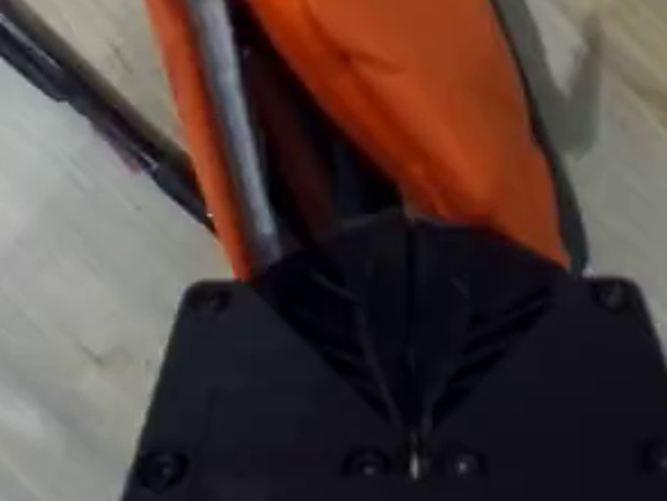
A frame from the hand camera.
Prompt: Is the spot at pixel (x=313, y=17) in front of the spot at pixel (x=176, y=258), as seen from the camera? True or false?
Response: True

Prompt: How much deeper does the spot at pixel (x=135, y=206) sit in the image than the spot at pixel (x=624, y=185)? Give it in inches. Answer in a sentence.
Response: In this image, the spot at pixel (x=135, y=206) is behind the spot at pixel (x=624, y=185) by roughly 1.9 in.

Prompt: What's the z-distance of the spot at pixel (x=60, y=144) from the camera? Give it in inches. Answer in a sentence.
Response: Looking through the camera, the spot at pixel (x=60, y=144) is about 11.6 in away.

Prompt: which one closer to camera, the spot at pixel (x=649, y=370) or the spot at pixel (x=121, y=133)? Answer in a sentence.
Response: Measured from the camera, the closer of the spot at pixel (x=649, y=370) and the spot at pixel (x=121, y=133) is the spot at pixel (x=649, y=370).

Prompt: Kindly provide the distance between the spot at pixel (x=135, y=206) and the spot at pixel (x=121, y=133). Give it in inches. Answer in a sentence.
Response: The distance of the spot at pixel (x=135, y=206) from the spot at pixel (x=121, y=133) is about 1.1 in.

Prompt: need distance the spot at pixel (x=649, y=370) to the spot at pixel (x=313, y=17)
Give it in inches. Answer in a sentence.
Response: As the crow flies, the spot at pixel (x=649, y=370) to the spot at pixel (x=313, y=17) is 4.0 in.

